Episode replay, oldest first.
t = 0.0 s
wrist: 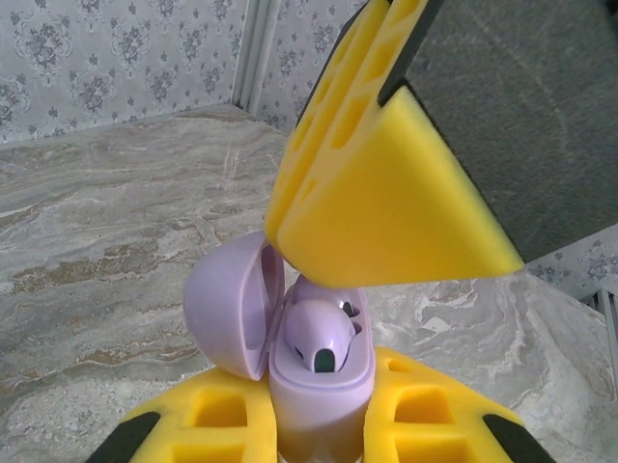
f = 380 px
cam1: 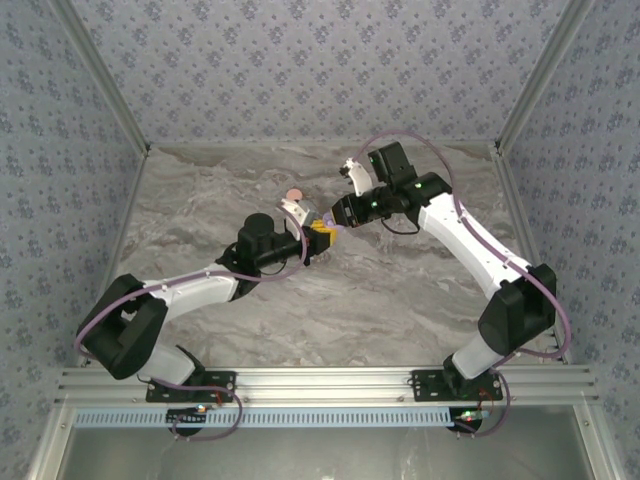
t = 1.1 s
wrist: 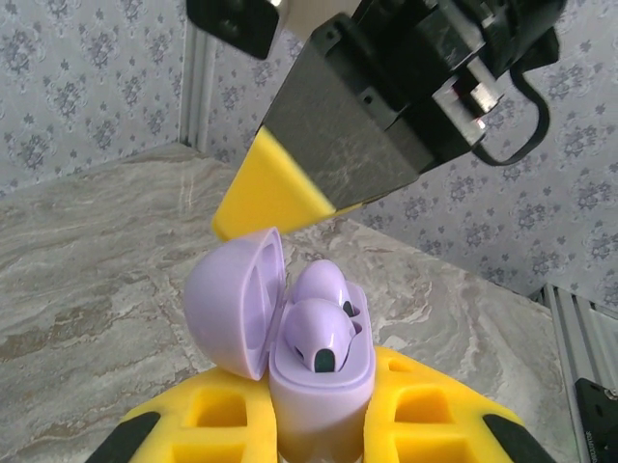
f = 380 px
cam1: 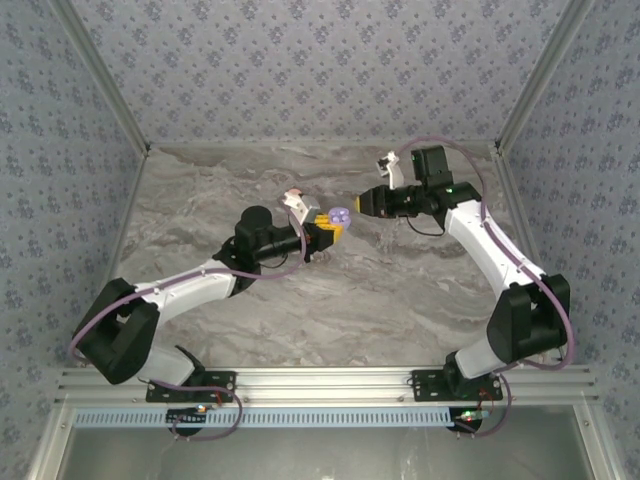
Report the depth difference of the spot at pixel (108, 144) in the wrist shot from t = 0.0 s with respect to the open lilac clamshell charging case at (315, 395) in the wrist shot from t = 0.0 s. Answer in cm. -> 43.5 centimetres.
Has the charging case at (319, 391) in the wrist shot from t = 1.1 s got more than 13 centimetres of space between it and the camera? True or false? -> False.
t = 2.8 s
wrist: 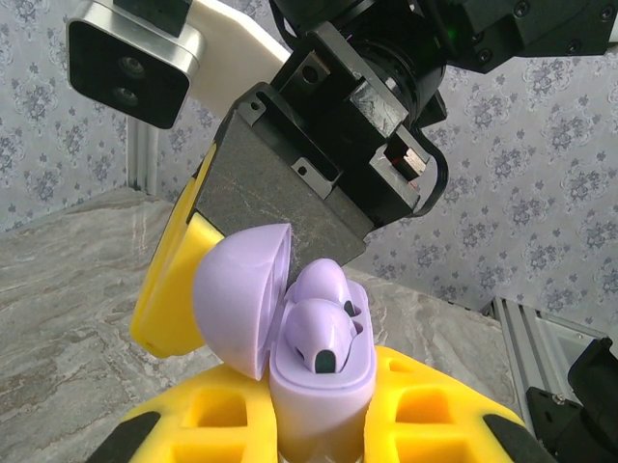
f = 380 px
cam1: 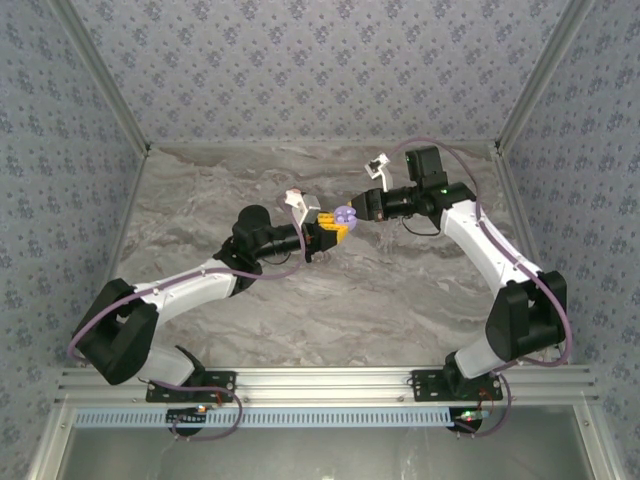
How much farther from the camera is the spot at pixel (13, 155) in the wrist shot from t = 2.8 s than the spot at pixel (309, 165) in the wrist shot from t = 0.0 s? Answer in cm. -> 44.6 centimetres.
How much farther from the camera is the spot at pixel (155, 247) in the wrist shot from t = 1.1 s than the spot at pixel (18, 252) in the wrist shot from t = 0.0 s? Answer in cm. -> 14.2 centimetres.
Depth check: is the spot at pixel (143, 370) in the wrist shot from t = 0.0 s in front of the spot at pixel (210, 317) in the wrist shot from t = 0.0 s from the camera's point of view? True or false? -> False.
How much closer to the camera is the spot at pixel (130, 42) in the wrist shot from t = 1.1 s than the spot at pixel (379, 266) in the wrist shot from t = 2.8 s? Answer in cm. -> 13.3 centimetres.
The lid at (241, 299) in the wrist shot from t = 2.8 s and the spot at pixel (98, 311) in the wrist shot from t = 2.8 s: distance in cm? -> 44.9 centimetres.
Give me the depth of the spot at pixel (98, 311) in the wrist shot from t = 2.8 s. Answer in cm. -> 43.7 centimetres.
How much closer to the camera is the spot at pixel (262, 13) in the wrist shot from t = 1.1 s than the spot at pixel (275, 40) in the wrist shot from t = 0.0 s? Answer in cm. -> 56.1 centimetres.
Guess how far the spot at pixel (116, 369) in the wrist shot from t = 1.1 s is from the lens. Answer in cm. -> 32.5 centimetres.
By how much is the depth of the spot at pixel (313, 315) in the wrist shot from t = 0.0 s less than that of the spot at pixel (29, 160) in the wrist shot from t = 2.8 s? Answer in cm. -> 48.8 centimetres.
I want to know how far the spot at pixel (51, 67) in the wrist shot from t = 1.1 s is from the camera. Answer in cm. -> 49.4 centimetres.
